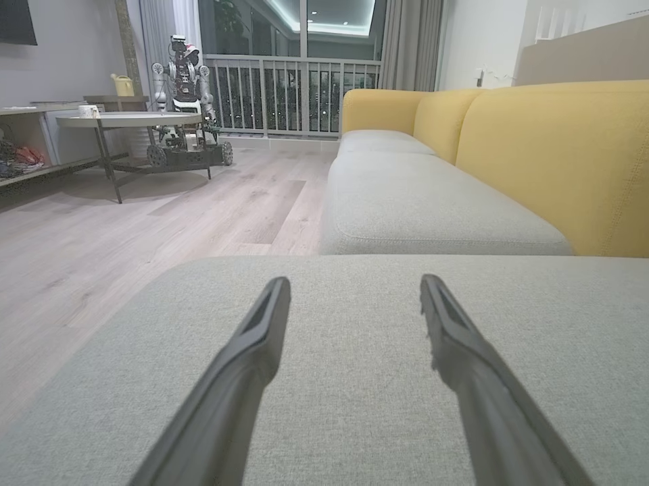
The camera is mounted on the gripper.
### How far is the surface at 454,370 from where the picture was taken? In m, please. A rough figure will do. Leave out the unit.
0.08

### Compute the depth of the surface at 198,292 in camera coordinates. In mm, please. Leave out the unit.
434

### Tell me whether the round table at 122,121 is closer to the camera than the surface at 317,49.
yes

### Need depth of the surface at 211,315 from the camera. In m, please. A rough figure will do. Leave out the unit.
0.38

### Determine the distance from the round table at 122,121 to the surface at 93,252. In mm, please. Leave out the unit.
843

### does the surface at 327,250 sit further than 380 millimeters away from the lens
yes

